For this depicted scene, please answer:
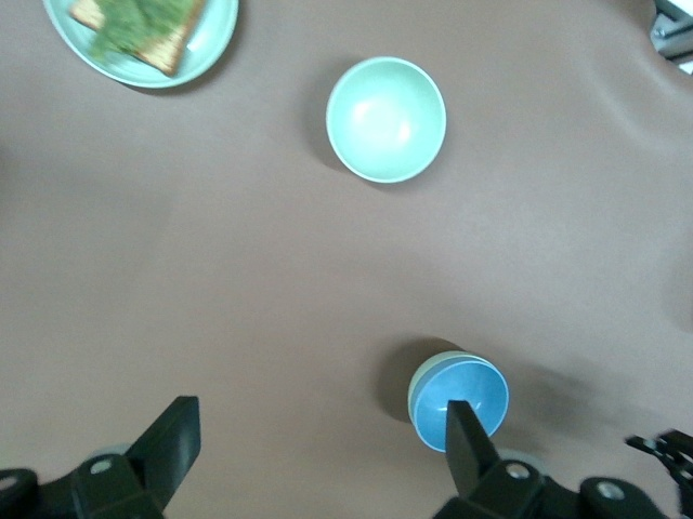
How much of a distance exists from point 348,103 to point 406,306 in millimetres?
276

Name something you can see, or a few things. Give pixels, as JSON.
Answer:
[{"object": "blue bowl", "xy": [471, 395]}]

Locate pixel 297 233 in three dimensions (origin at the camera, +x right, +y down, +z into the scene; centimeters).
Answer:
(-6.8, -4.0, 54.4)

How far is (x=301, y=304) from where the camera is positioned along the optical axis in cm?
56.5

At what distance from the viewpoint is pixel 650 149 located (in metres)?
0.571

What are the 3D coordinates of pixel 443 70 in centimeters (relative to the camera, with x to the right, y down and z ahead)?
(11.6, -24.1, 52.0)

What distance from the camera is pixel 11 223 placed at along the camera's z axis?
19.90 inches

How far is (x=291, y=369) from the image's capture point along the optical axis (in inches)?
22.99

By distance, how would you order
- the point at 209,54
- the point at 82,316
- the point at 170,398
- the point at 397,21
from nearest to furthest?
the point at 209,54 < the point at 397,21 < the point at 82,316 < the point at 170,398

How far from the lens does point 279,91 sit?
0.505 meters

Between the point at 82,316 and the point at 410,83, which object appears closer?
the point at 410,83

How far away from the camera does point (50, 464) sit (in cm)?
57.8

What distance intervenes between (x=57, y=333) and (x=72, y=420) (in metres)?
0.126

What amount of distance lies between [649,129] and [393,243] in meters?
0.381

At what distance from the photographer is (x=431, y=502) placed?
658mm

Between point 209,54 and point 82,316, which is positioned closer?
point 209,54

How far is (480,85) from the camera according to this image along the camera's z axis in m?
0.528

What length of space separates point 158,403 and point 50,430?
149 mm
